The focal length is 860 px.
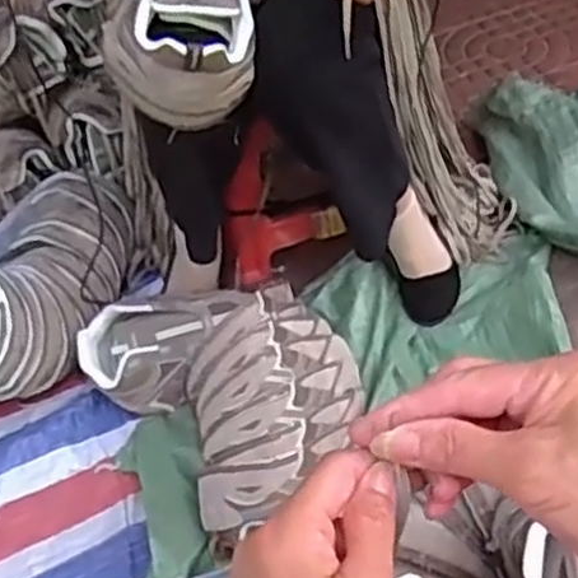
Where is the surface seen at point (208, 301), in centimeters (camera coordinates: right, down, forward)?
(-10.8, 1.7, 116.1)

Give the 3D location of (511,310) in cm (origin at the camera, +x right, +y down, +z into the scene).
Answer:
(30.2, 2.9, 116.2)

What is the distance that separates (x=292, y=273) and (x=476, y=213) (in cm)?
29.2

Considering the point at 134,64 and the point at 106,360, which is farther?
the point at 106,360

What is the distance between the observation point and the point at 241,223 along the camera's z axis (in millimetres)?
1262

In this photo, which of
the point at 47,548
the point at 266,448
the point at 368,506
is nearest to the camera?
the point at 368,506

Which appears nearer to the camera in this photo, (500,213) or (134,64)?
(134,64)

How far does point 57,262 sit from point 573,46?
3.476 feet

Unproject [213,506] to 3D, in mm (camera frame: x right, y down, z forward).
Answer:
(-84, 240, 949)

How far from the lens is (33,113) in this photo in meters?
1.369

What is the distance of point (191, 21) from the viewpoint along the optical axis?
0.847 metres

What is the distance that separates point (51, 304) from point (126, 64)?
40.3 centimetres

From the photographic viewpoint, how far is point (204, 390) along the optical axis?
1027 mm

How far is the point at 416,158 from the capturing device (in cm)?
114.9

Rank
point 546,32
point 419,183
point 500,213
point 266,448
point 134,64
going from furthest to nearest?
point 546,32
point 500,213
point 419,183
point 266,448
point 134,64

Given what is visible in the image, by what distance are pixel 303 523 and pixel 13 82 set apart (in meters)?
1.164

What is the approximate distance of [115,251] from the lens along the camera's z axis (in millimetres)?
1298

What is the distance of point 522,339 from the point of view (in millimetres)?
1145

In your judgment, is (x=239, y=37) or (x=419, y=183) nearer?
(x=239, y=37)

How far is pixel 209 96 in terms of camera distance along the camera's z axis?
87.1 cm

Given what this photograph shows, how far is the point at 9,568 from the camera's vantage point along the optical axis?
1029mm

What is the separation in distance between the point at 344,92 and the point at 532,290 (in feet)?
1.327

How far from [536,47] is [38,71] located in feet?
3.016
